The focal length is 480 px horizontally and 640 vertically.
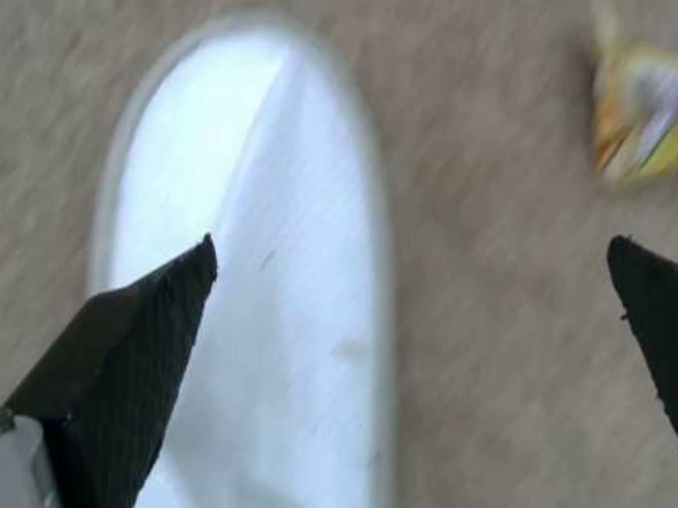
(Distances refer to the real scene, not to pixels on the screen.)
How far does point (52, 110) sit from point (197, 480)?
131mm

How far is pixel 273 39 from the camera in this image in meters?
0.23

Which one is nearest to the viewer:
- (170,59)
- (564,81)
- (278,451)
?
(278,451)

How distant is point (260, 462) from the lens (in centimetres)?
18.5

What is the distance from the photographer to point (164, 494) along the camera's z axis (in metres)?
0.18

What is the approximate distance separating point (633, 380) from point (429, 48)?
0.17m

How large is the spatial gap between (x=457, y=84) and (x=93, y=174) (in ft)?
0.58

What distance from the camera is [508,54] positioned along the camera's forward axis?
0.870 ft

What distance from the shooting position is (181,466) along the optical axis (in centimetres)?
18.2

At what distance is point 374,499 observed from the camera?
7.47 inches

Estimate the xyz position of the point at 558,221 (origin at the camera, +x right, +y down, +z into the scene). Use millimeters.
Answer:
(115, -13, 241)

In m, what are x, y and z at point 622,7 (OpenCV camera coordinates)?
(0.183, -0.120, 0.293)

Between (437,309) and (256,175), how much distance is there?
9.3 cm

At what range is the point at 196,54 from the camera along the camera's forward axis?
22.4 cm

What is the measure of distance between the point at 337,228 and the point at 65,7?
143mm

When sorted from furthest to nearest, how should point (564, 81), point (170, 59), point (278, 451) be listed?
point (564, 81) > point (170, 59) > point (278, 451)

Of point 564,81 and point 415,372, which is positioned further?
point 564,81

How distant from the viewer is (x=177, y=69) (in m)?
0.22

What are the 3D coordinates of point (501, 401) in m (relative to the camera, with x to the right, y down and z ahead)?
(0.073, 0.050, 0.210)

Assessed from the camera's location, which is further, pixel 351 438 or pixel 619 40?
pixel 619 40

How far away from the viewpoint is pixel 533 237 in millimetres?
236

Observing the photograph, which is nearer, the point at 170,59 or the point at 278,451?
the point at 278,451

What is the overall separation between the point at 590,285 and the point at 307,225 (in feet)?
0.48
